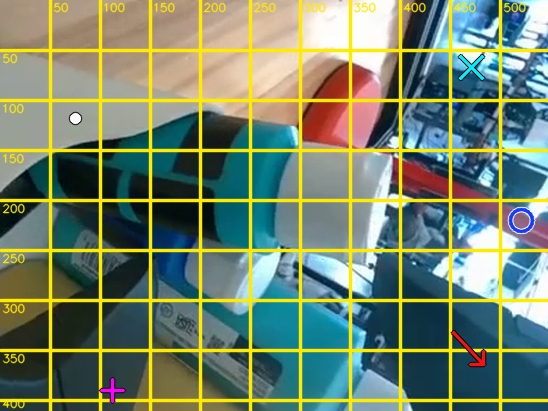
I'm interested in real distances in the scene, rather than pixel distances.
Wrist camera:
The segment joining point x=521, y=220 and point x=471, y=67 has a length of four hundred ninety-three centimetres.
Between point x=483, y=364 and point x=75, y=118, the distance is eleven centimetres.
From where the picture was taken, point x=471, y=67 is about four hundred seventy-six centimetres away.
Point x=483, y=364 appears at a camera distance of seven centimetres.
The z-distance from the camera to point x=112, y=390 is seven centimetres.
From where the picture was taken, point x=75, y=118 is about eleven centimetres away.
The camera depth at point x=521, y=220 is thirty-eight centimetres.
